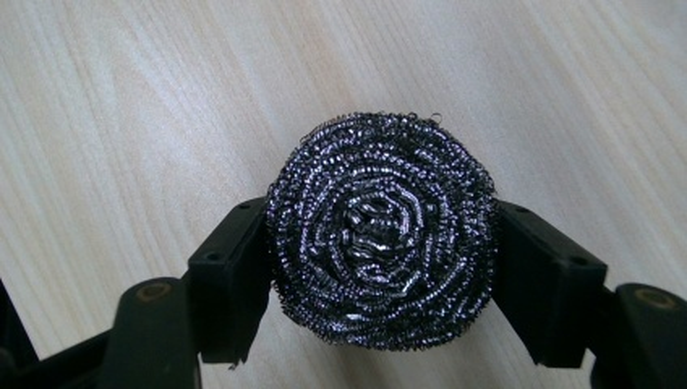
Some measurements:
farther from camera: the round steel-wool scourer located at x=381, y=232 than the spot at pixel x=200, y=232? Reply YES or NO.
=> NO
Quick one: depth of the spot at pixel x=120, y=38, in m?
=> It's about 0.119 m away.
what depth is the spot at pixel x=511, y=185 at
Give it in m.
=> 0.115 m or so.
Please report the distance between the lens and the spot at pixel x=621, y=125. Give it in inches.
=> I'd say 4.5 in.
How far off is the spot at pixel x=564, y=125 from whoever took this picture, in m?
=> Around 0.114 m.
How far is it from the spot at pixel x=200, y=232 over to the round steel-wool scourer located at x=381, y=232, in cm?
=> Straight line: 7.5 cm.
